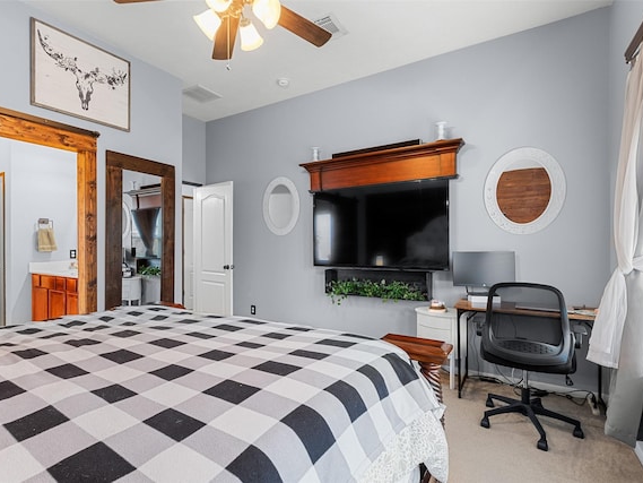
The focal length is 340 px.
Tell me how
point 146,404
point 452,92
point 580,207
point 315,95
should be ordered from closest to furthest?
point 146,404 < point 580,207 < point 452,92 < point 315,95

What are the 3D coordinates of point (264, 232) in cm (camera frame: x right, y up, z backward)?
(-76, 12, -457)

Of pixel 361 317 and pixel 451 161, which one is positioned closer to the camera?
pixel 451 161

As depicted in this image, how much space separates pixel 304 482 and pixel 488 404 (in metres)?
2.31

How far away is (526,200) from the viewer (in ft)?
9.89

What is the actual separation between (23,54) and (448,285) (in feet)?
13.2

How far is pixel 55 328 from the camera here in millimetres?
1669

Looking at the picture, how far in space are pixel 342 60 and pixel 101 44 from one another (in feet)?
7.31

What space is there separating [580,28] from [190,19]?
3.18 metres

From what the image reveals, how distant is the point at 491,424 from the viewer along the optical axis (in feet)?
7.74

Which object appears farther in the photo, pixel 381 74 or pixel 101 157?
pixel 381 74

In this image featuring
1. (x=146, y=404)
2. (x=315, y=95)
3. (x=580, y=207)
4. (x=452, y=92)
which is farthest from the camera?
(x=315, y=95)

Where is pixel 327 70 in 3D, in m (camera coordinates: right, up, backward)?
(0.06, 1.81, -3.64)

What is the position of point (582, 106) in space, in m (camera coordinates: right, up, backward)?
(2.12, 1.09, -2.83)

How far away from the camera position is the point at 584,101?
2.82m

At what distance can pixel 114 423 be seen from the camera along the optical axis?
2.48 ft

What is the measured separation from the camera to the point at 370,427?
3.29 feet

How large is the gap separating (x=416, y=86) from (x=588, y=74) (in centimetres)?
140

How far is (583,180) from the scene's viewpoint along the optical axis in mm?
2834

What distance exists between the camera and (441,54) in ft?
11.1

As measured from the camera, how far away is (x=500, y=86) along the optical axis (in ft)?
10.3

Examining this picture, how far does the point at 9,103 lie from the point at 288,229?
110 inches

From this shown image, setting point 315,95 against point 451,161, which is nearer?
point 451,161
